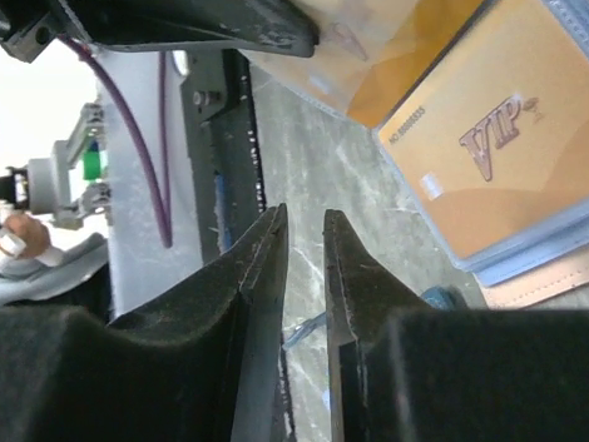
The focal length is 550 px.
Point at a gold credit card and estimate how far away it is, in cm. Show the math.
Position in the image: (511, 135)
Opposite edges: (445, 57), (563, 210)
Size in pixels = sqrt((563 - 445)**2 + (210 - 57)**2) = 193 px
True size ~ 5.4 cm
Distance = focal length * true size / size in pixels = 550 * 5.4 / 193 = 15.4 cm
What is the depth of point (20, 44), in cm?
17.6
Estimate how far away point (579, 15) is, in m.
0.128
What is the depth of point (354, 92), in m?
0.185
